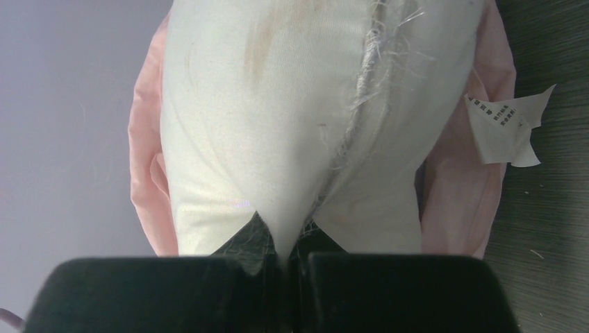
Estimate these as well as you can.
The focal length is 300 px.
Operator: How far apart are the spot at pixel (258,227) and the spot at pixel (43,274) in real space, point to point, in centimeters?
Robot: roughly 78 cm
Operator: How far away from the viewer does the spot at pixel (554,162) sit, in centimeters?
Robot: roughly 22 cm
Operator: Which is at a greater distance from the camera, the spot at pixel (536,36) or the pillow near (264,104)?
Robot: the spot at pixel (536,36)
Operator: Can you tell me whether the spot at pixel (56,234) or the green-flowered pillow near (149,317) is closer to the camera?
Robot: I can't answer that: there isn't a green-flowered pillow in the photo.
